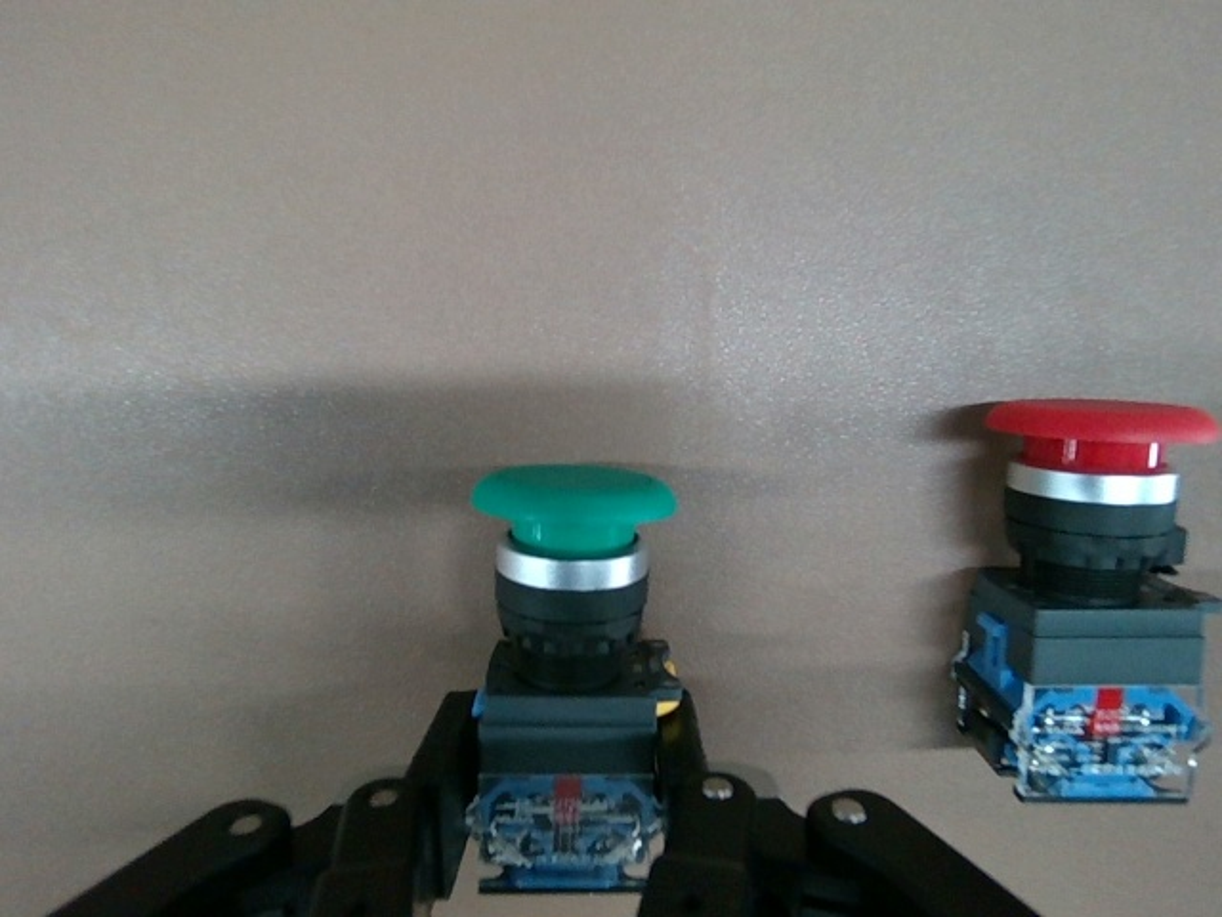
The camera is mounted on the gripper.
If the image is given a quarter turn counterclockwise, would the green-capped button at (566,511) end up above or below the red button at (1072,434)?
Below.

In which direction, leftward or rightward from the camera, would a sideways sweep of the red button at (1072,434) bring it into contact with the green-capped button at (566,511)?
Leftward.

